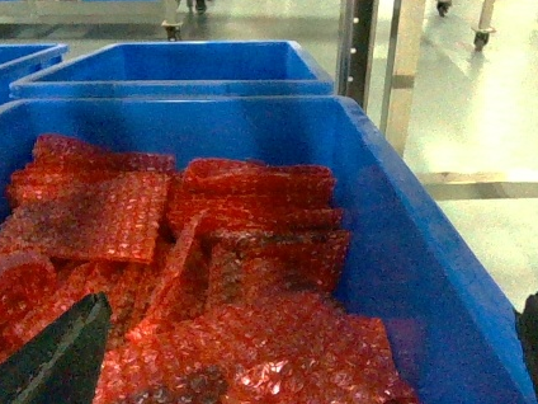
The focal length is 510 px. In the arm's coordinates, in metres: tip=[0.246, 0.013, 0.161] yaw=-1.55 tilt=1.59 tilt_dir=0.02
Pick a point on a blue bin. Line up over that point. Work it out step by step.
Blue bin: pixel (409, 220)
Where the gripper would land: below the image
Error right in the image ≈ 0.065 m
Error up in the image ≈ 0.146 m
Image right, in the arm's axes = (cos(yaw), sin(yaw)) = (cos(-1.55), sin(-1.55)) = (0.021, -1.000)
Image up, in the arm's axes = (-sin(yaw), cos(yaw)) = (1.000, 0.021)
Move = error right × image right + error up × image up = 0.065 × (0.021, -1.000) + 0.146 × (1.000, 0.021) = (0.147, -0.062) m
New position = tip + move = (0.246, 0.013) + (0.147, -0.062) = (0.393, -0.049) m
Distance to move = √(0.147² + (-0.062)²) = 0.160 m
Already lined up (within 0.02 m)? 0.160 ≥ 0.02, so no
